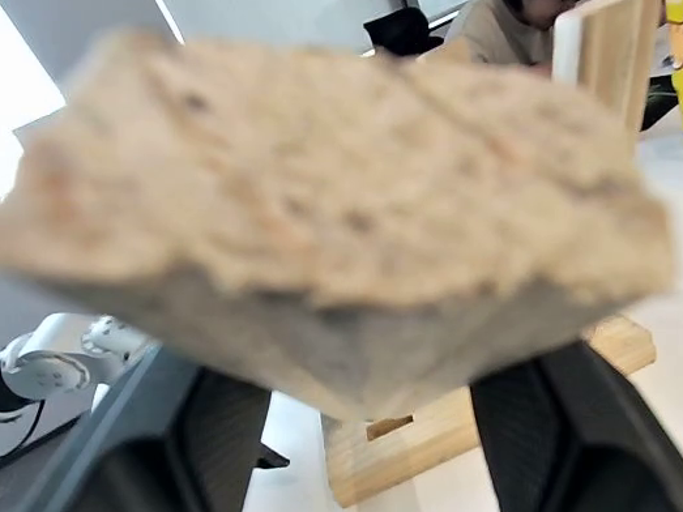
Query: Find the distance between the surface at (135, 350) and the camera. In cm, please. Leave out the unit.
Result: 33.9
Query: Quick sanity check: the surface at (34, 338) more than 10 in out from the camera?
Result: Yes.
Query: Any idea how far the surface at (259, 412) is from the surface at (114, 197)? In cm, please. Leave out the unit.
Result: 5.6
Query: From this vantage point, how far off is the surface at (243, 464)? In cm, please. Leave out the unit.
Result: 7.6
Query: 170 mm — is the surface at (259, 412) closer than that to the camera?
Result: Yes.
